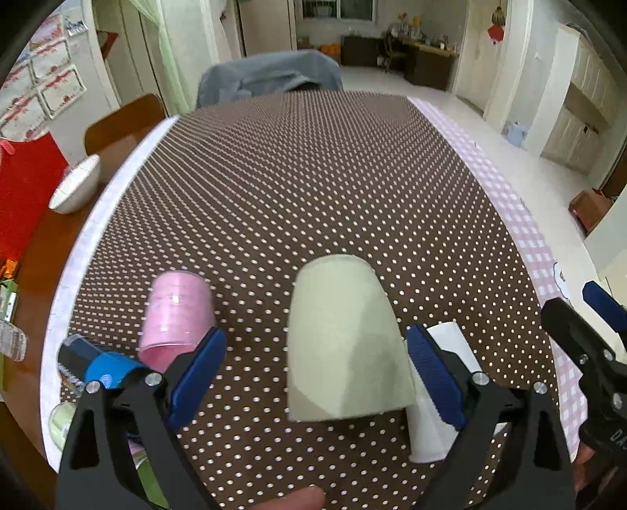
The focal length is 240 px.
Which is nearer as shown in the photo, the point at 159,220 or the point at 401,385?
the point at 401,385

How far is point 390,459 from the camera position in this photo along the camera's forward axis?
135 millimetres

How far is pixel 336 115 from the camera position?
414 millimetres

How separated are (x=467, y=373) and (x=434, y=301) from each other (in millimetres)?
147

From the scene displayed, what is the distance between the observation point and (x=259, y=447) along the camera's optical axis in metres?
0.144

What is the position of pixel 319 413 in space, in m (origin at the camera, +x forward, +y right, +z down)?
(0.104, 0.002, 0.075)

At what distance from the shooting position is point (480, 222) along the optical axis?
25.7 cm

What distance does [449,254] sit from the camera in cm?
23.3

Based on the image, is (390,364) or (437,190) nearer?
(390,364)

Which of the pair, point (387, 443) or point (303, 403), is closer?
point (303, 403)

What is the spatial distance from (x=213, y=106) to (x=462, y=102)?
11.904 ft

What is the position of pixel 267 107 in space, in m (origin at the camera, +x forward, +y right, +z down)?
(0.454, -0.107, -0.349)

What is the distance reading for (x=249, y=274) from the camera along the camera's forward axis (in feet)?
0.746

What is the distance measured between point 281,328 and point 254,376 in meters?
0.048

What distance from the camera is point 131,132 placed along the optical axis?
57.5 cm

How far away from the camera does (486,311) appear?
0.196 meters

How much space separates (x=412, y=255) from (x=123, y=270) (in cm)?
34.3

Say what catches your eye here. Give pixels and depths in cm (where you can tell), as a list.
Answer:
- dotted brown tablecloth (313, 188): 29.0 cm
- pink cup (175, 317): 14.8 cm
- pale green cup (344, 338): 12.5 cm
- grey jacket (270, 77): 62.0 cm
- white bowl (77, 188)
- red bag (23, 200)
